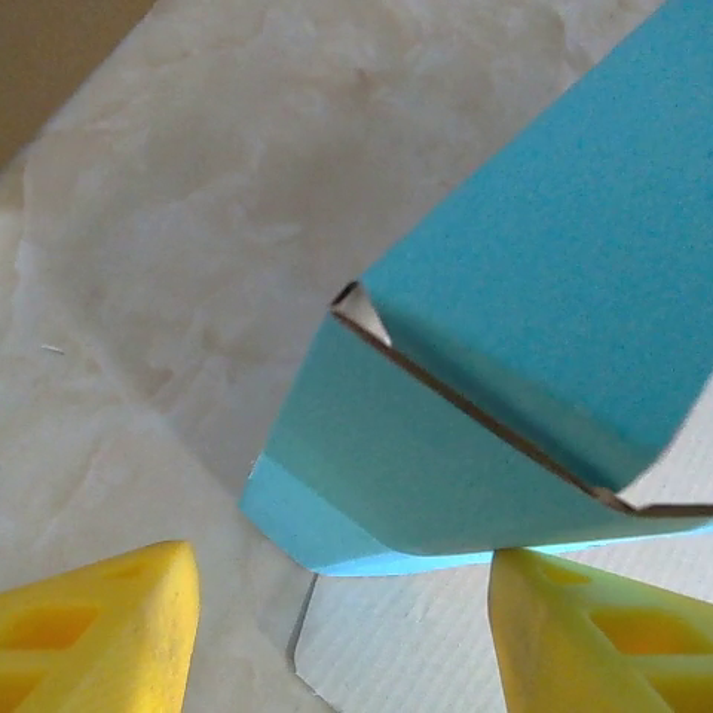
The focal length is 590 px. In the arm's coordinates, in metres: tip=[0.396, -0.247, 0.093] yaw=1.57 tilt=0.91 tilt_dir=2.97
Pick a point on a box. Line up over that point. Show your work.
Box: pixel (574, 268)
Going straight down, the gripper lands at: (285, 599)
Gap right in the picture: about 0.008 m
Gap up in the picture: about 0.022 m
Picture right, in the arm's axes = (cos(yaw), sin(yaw)) = (cos(1.57), sin(1.57)) = (0.001, 1.000)
Picture up, in the arm's axes = (-sin(yaw), cos(yaw)) = (-1.000, 0.001)
Move = gap right * picture right + gap up * picture up = 0.008 * (0.001, 1.000) + 0.022 * (-1.000, 0.001) = (-0.022, 0.008) m
Goal = tip + move = (0.396, -0.247) + (-0.022, 0.008) = (0.374, -0.239) m
Length of the move = sqrt((-0.022)^2 + 0.008^2) = 0.023 m
Lined up already (within 0.02 m)? 0.023 >= 0.02, so no
